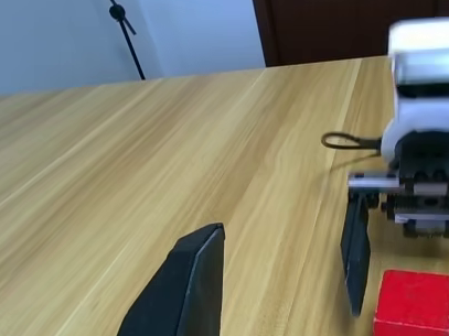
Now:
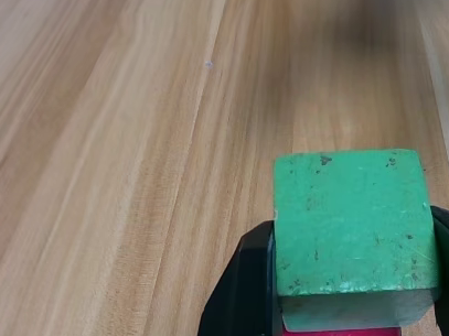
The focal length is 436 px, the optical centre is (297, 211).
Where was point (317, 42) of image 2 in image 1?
hidden
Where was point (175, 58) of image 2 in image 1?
[302, 183]
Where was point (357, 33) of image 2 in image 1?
hidden
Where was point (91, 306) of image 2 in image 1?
[248, 323]
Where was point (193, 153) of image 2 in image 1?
[315, 239]
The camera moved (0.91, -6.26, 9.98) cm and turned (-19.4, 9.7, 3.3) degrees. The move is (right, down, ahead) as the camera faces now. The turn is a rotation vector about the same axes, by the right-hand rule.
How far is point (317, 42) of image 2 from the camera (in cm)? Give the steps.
Same point in image 1: hidden, so can't triangulate
Estimated depth ≈ 27.6 cm
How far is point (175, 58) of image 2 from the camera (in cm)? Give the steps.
Same point in image 1: (302, 183)
Lens distortion: small
Corrected for the turn = (302, 183) rotated by (19.4, -9.7, -3.3) degrees = (218, 25)
Shift in x = 218 − 175 = 43 px
Pixels from centre = 218 − 297 = -79 px
Depth = (focal length × move right − pixels from centre × move ahead) / shift = (436 × 0.91 − (-79) × 9.98) / 43 = (396.76 − (-788.42)) / 43 = 1185.18 / 43 = 27.6 cm
